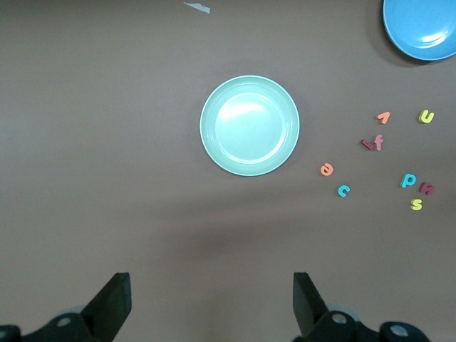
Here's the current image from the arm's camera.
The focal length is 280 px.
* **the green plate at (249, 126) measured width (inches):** 8
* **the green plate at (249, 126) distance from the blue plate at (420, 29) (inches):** 15
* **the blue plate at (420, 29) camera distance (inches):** 22
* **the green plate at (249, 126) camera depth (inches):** 22
